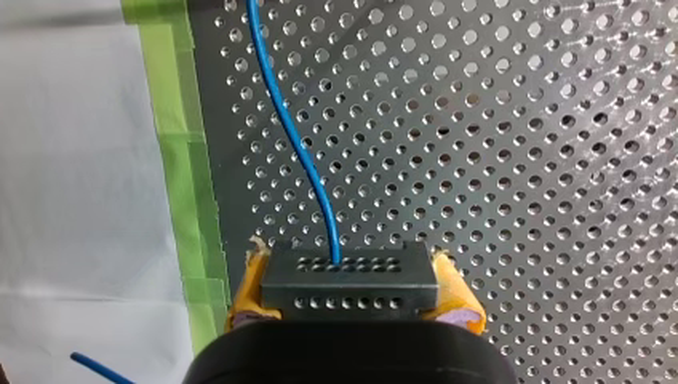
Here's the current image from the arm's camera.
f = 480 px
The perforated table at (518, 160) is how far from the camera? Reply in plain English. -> The camera is separated from the perforated table at (518, 160) by 33.6 centimeters.
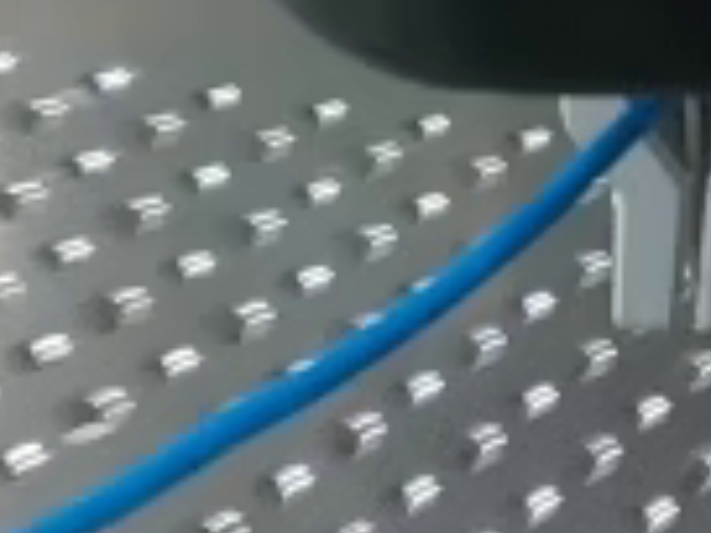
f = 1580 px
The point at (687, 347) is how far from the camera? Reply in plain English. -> The camera is separated from the point at (687, 347) by 27.9 centimeters.
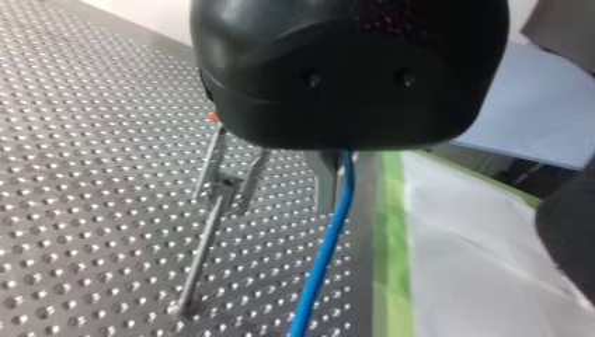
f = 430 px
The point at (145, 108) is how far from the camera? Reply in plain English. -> The camera is separated from the point at (145, 108) by 49.6 centimeters.
